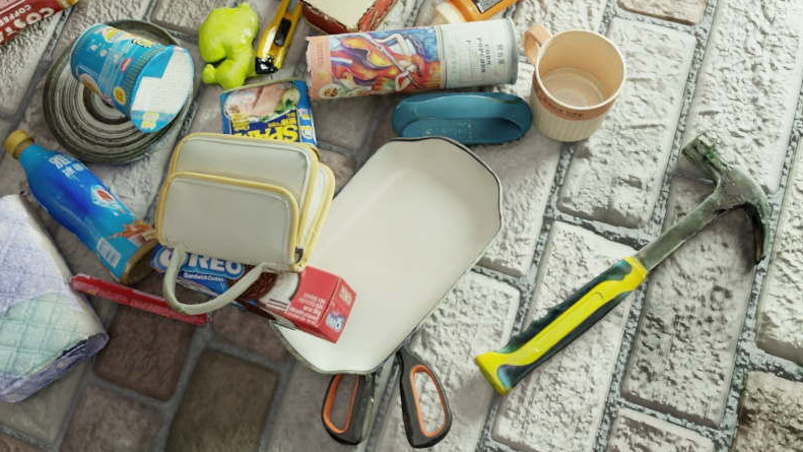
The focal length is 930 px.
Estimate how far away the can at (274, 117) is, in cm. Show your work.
Edges: (221, 113), (312, 113)
True span across the line of sight ≈ 9.8 cm
Span in the image = 312 - 221 = 91 px
Depth = focal length × true span / span in the image = 930 × 9.8 / 91 = 100.2 cm
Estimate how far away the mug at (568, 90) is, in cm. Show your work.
Edges: (572, 29), (572, 142)
True span across the line of sight ≈ 11.3 cm
Span in the image = 142 - 29 = 113 px
Depth = focal length × true span / span in the image = 930 × 11.3 / 113 = 93.0 cm
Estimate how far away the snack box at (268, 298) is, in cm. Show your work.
Edges: (155, 247), (350, 313)
True span across the line of sight ≈ 20.4 cm
Span in the image = √((350 - 155)² + (313 - 247)²) = 206 px
Depth = focal length × true span / span in the image = 930 × 20.4 / 206 = 92.1 cm
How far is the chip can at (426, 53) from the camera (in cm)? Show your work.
Edges: (306, 70), (520, 49)
True span across the line of sight ≈ 22.5 cm
Span in the image = √((520 - 306)² + (70 - 49)²) = 215 px
Depth = focal length × true span / span in the image = 930 × 22.5 / 215 = 97.3 cm
